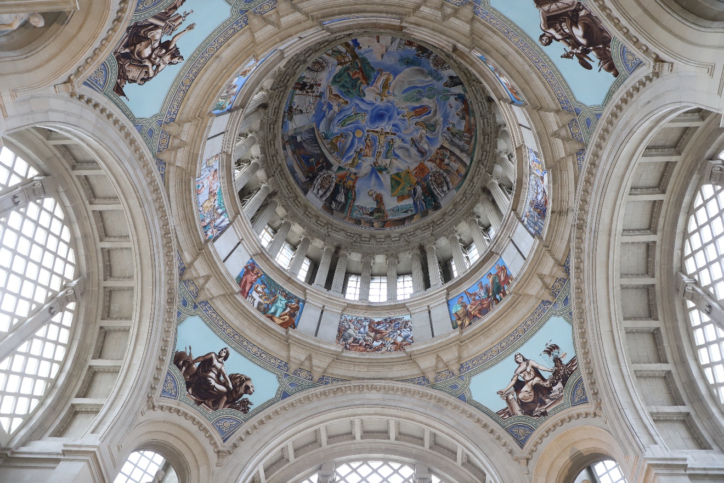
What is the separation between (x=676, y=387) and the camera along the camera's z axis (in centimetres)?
1455

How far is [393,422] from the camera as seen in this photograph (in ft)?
57.6

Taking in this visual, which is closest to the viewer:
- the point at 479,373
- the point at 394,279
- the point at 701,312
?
the point at 701,312

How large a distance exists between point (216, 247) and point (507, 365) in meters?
10.2

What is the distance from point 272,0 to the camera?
14375mm

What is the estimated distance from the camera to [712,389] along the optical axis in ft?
46.2

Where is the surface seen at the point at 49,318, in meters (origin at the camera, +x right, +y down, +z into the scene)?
(-8.24, 2.03, 14.05)

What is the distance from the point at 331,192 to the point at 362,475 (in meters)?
14.8

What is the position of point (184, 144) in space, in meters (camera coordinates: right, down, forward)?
(-5.17, -2.83, 15.49)

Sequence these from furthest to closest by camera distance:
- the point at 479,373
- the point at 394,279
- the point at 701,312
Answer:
the point at 394,279 > the point at 479,373 > the point at 701,312

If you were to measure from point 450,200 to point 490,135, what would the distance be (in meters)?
3.57

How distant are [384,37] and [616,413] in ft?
62.8

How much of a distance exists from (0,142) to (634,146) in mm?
13869

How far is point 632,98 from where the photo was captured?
41.8 ft

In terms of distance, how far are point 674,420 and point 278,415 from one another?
11347mm

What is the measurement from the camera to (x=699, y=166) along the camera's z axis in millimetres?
14031

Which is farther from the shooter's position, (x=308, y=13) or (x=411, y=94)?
(x=411, y=94)

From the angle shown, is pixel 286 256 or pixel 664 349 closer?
pixel 664 349

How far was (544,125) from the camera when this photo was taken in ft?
50.3

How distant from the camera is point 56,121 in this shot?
11633 mm

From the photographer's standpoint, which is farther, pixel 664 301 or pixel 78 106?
pixel 664 301

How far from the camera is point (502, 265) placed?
1877cm

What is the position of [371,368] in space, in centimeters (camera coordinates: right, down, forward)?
(31, 430, 1814)
